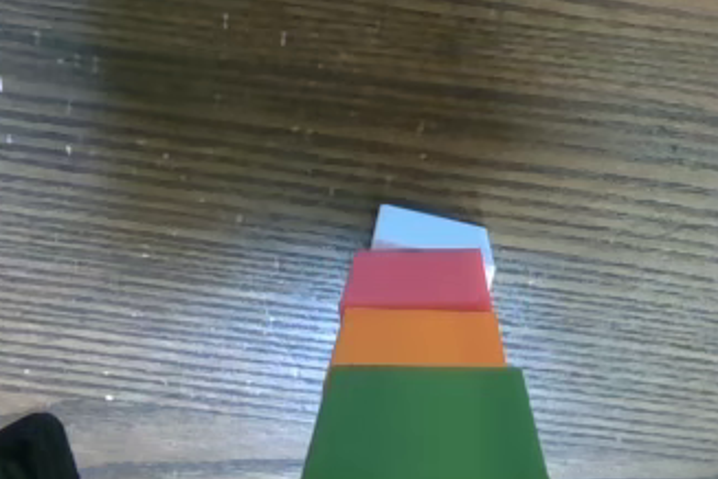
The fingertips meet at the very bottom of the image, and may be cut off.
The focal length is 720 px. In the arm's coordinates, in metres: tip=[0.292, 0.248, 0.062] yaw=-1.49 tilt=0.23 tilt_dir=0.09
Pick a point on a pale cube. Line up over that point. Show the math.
Pale cube: pixel (433, 231)
Going straight down, the gripper lands at: (422, 459)
Gap right in the picture: about 0.002 m
Gap up in the picture: about 0.013 m
Picture right, in the arm's axes = (cos(yaw), sin(yaw)) = (cos(-1.49), sin(-1.49)) = (0.081, -0.997)
Picture up, in the arm's axes = (-sin(yaw), cos(yaw)) = (0.997, 0.081)
Move = gap right * picture right + gap up * picture up = 0.002 * (0.081, -0.997) + 0.013 * (0.997, 0.081) = (0.013, -0.001) m
Target = tip + move = (0.292, 0.248) + (0.013, -0.001) = (0.305, 0.247) m
Distance to move = sqrt(0.013^2 + (-0.001)^2) = 0.013 m
Lined up before moving (within 0.02 m)? 0.013 < 0.02, so yes
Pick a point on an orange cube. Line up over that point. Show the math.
Orange cube: pixel (416, 339)
Going straight down, the gripper lands at: (422, 459)
Gap right in the picture: about -0.001 m
Gap up in the picture: about 0.012 m
Picture right, in the arm's axes = (cos(yaw), sin(yaw)) = (cos(-1.49), sin(-1.49)) = (0.081, -0.997)
Picture up, in the arm's axes = (-sin(yaw), cos(yaw)) = (0.997, 0.081)
Move = gap right * picture right + gap up * picture up = -0.001 * (0.081, -0.997) + 0.012 * (0.997, 0.081) = (0.012, 0.002) m
Target = tip + move = (0.292, 0.248) + (0.012, 0.002) = (0.304, 0.250) m
Distance to move = sqrt(0.012^2 + 0.002^2) = 0.012 m
Lined up before moving (within 0.02 m)? 0.012 < 0.02, so yes
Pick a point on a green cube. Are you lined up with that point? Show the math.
Green cube: pixel (424, 473)
Going straight down, the gripper lands at: (422, 459)
Gap right in the picture: about 0.001 m
Gap up in the picture: about 0.011 m
Picture right, in the arm's axes = (cos(yaw), sin(yaw)) = (cos(-1.49), sin(-1.49)) = (0.081, -0.997)
Picture up, in the arm's axes = (-sin(yaw), cos(yaw)) = (0.997, 0.081)
Move = gap right * picture right + gap up * picture up = 0.001 * (0.081, -0.997) + 0.011 * (0.997, 0.081) = (0.011, 0.000) m
Target = tip + move = (0.292, 0.248) + (0.011, 0.000) = (0.303, 0.248) m
Distance to move = sqrt(0.011^2 + 0.000^2) = 0.011 m
Lined up (within 0.02 m)? 0.011 < 0.02, so yes
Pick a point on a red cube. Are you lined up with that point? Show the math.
Red cube: pixel (420, 280)
Going straight down, the gripper lands at: (422, 459)
Gap right in the picture: about -0.001 m
Gap up in the picture: about 0.014 m
Picture right, in the arm's axes = (cos(yaw), sin(yaw)) = (cos(-1.49), sin(-1.49)) = (0.081, -0.997)
Picture up, in the arm's axes = (-sin(yaw), cos(yaw)) = (0.997, 0.081)
Move = gap right * picture right + gap up * picture up = -0.001 * (0.081, -0.997) + 0.014 * (0.997, 0.081) = (0.014, 0.002) m
Target = tip + move = (0.292, 0.248) + (0.014, 0.002) = (0.306, 0.250) m
Distance to move = sqrt(0.014^2 + 0.002^2) = 0.014 m
Lined up (within 0.02 m)? 0.014 < 0.02, so yes
